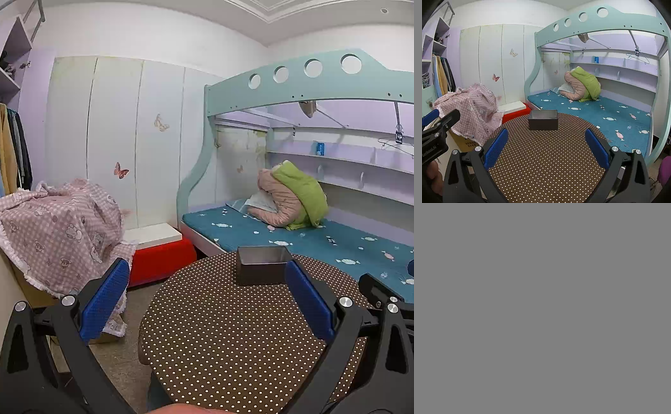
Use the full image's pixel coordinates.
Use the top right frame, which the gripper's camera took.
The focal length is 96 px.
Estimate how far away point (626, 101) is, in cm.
122.3
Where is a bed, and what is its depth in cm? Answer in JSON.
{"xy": [601, 115], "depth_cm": 105.3}
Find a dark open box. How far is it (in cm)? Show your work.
Pixel: (543, 120)
Opposite edges: (528, 119), (558, 119)
Span in the image = 558 - 528 = 30 px
Real span ≈ 14.1 cm
Distance from the camera = focal length · real span / span in the image = 96 · 14.1 / 30 = 45.1 cm
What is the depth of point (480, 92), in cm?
101.7
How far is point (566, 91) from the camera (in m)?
1.665
